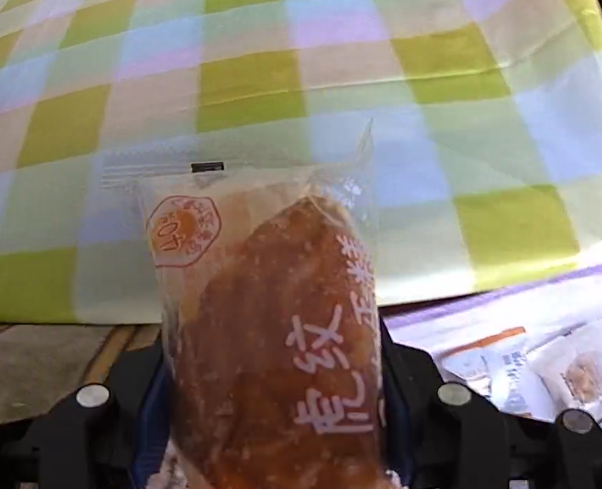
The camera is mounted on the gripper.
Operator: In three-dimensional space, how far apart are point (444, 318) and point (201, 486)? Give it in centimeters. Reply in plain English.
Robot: The segment joining point (444, 318) and point (201, 486) has a length of 15.1 cm.
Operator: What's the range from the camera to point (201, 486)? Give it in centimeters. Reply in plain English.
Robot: The distance between the lens and point (201, 486) is 8.0 cm.
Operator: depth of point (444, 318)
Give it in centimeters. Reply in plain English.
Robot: From where the picture was taken, point (444, 318) is about 20.0 cm away.
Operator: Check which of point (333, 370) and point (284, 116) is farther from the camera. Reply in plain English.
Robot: Comparing how far point (333, 370) and point (284, 116) are from the camera, the farther is point (284, 116).
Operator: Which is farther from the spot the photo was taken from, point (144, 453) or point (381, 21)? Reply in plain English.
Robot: Depth comparison of point (144, 453) and point (381, 21): the farther is point (381, 21).
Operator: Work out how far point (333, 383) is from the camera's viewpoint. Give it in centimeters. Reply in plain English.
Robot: Seen from the camera, point (333, 383) lies at a depth of 8.3 cm.
